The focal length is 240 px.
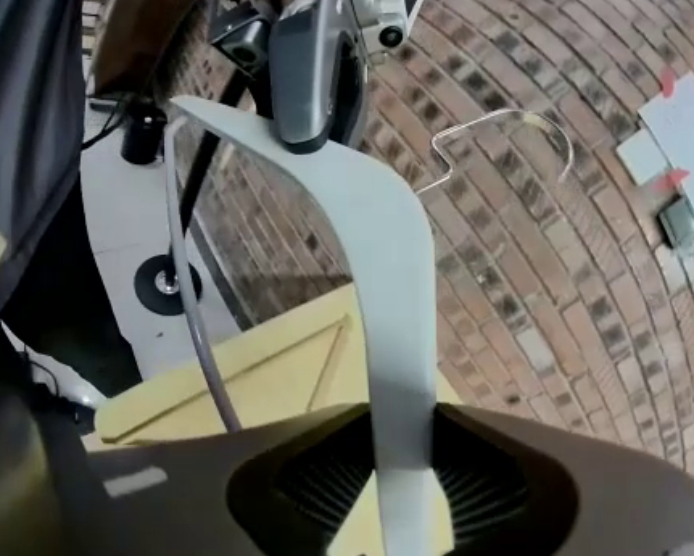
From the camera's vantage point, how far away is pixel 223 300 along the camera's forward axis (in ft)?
3.769

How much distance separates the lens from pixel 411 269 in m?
0.100

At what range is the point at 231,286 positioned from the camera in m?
1.100

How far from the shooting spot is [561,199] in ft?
1.155

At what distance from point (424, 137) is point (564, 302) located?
485 mm

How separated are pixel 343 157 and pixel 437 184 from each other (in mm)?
455

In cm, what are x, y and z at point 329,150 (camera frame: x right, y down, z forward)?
(-1.1, -6.5, 12.0)

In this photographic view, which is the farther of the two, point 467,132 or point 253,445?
point 467,132

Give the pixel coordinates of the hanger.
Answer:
(390, 284)

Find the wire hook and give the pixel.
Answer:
(535, 120)

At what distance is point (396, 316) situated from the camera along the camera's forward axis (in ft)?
0.319

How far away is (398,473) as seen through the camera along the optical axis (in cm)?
8.4

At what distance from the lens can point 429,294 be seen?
0.096 meters

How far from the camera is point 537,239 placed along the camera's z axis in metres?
0.399

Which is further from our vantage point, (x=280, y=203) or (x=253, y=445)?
(x=280, y=203)

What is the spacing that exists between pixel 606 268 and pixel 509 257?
21.4 cm

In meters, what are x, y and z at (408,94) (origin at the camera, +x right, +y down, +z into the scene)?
(0.124, -0.433, 0.482)

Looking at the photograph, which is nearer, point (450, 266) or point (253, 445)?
point (253, 445)

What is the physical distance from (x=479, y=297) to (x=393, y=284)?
49.4 cm
